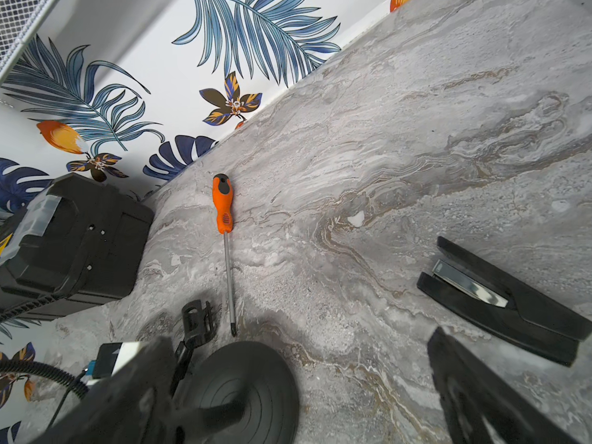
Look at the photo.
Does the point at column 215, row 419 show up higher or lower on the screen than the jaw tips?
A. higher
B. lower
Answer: B
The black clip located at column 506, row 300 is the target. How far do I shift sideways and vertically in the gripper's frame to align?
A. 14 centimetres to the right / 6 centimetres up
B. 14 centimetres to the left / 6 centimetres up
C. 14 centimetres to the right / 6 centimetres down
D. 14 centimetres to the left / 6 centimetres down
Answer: C
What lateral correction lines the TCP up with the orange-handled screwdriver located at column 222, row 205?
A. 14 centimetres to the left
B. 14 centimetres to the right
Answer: A
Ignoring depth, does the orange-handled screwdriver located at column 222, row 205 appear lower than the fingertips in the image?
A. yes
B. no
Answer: B
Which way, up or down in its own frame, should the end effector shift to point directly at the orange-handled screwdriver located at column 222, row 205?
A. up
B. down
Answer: B
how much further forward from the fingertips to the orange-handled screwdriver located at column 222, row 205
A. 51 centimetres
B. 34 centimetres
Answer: B
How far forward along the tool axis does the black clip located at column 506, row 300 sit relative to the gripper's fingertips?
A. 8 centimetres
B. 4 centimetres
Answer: A
